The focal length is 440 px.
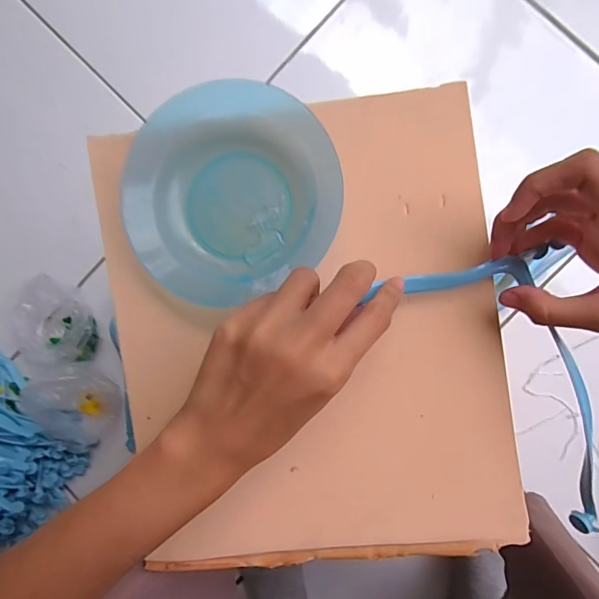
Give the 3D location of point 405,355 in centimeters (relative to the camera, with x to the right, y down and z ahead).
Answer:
(6.7, 3.6, 27.2)

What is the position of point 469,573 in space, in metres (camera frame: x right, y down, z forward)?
(0.180, 0.290, 0.432)

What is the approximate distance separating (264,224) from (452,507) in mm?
210

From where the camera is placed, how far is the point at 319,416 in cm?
27.3

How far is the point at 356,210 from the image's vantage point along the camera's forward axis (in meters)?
0.281

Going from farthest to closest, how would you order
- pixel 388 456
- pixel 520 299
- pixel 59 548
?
1. pixel 388 456
2. pixel 520 299
3. pixel 59 548

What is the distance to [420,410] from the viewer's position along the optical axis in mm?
266

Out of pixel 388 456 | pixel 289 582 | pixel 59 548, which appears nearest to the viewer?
pixel 59 548

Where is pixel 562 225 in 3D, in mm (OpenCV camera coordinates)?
(154, -42, 258)

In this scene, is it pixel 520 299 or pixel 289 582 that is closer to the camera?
pixel 520 299

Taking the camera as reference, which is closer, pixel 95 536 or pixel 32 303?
pixel 95 536

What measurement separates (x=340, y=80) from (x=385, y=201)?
0.320m

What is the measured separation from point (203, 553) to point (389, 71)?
0.522 meters

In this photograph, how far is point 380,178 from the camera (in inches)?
11.02

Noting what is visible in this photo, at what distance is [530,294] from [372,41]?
16.59 inches

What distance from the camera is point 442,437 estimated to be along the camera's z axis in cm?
26.0

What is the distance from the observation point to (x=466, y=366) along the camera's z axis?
26.3 cm

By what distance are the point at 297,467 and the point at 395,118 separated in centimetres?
22.3

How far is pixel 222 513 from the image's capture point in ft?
0.886

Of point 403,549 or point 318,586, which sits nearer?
point 403,549

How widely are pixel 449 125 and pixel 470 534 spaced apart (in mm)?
244

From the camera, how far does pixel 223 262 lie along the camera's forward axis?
28.5 centimetres

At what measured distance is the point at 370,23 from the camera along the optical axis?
538 millimetres
